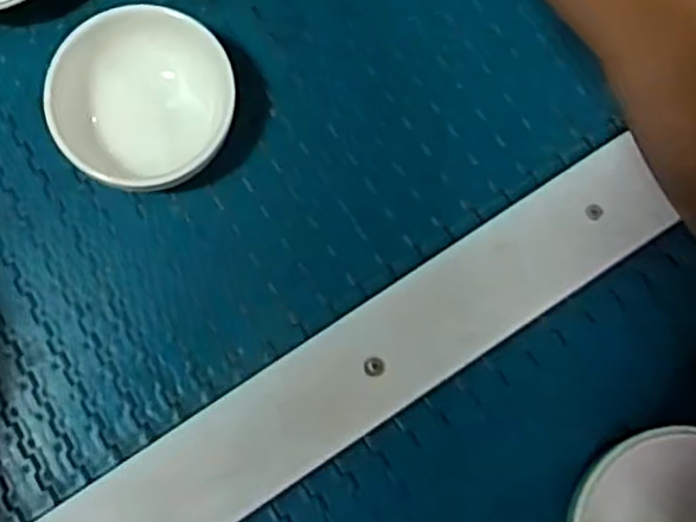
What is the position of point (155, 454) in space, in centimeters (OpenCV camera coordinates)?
(-10.4, 10.2, 43.8)

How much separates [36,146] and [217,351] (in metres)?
0.157

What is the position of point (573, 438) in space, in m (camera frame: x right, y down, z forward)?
(0.116, 0.092, 0.473)

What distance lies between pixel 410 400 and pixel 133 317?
0.516 ft

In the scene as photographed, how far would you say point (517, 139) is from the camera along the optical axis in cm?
49.0

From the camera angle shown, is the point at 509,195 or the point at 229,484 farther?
the point at 509,195

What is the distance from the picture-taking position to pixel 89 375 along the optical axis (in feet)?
1.455

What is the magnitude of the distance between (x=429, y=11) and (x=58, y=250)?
10.33 inches

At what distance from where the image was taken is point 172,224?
0.457 m

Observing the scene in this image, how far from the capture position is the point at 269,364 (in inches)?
17.76

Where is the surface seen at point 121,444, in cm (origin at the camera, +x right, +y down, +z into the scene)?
(-12.4, 9.8, 44.3)

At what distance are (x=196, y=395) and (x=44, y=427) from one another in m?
0.084

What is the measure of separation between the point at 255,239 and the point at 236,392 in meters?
0.084

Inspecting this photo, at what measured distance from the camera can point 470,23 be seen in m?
0.499

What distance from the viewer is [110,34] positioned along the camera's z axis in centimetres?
42.1

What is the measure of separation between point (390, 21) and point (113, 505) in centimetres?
31.5

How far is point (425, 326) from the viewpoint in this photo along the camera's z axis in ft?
1.540

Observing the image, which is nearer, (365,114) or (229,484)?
(229,484)

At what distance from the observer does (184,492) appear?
0.432 m

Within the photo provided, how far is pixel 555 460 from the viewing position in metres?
0.469
